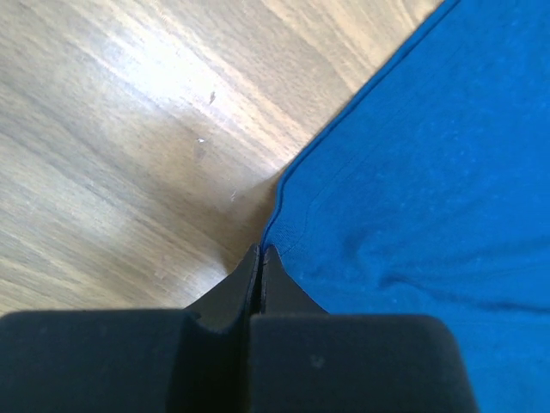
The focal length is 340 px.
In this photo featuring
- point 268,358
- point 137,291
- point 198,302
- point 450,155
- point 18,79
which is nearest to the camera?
point 268,358

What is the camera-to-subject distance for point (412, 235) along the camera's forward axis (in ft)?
0.66

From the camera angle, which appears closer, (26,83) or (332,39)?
(26,83)

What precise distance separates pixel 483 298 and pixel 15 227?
0.27 m

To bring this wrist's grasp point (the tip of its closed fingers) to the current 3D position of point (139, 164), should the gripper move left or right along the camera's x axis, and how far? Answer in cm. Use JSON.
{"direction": "left", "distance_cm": 5.6}

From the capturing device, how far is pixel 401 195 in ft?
0.63

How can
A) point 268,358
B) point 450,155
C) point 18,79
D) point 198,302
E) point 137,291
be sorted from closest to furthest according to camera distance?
point 268,358 < point 198,302 < point 18,79 < point 137,291 < point 450,155

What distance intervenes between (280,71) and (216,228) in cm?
8.2

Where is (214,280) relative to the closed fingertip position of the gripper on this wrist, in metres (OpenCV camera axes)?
(-0.026, 0.017, 0.024)

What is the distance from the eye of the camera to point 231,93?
156mm

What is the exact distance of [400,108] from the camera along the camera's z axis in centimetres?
18.2

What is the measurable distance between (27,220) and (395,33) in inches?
7.74

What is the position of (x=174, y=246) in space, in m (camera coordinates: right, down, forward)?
(-0.050, 0.017, 0.163)

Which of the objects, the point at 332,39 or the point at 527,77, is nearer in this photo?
the point at 332,39

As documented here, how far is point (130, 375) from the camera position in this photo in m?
0.03

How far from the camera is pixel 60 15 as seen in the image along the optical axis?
131 mm

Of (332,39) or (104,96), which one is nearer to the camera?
(104,96)

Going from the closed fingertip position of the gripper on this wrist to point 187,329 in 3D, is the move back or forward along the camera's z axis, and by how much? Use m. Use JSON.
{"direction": "back", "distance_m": 0.111}

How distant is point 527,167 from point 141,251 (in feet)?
0.79

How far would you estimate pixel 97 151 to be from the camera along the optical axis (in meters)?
0.14

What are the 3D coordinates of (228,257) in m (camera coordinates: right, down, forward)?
(-0.025, 0.024, 0.172)

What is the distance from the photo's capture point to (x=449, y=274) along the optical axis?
0.699 ft

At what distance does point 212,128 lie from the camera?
15.7 cm

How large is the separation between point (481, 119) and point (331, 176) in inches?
4.01

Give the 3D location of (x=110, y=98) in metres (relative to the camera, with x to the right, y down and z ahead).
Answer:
(-0.071, -0.048, 0.142)

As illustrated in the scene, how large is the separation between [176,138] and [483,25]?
178mm

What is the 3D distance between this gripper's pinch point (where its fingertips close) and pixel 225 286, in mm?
54
